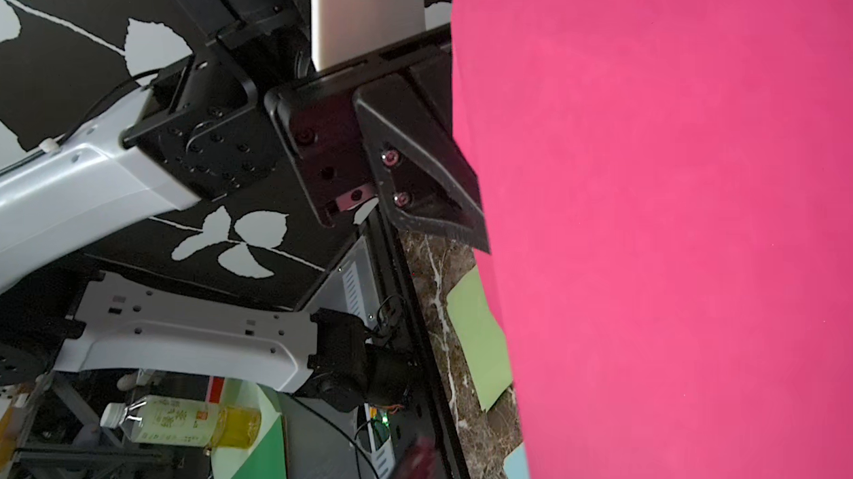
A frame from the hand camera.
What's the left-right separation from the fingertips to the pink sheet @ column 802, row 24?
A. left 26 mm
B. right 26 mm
B. right 26 mm
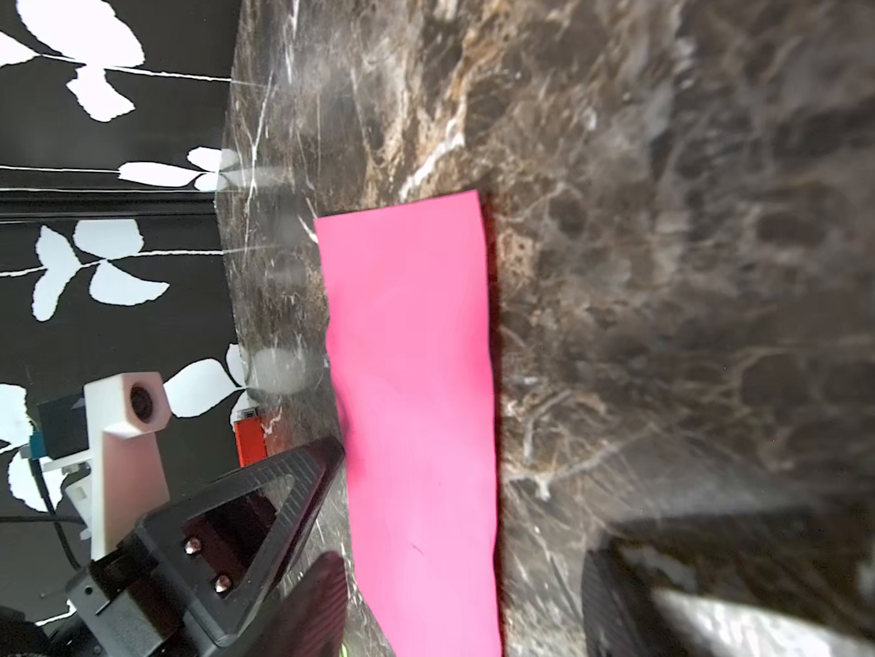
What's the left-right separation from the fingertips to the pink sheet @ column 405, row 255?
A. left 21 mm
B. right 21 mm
A. left 21 mm
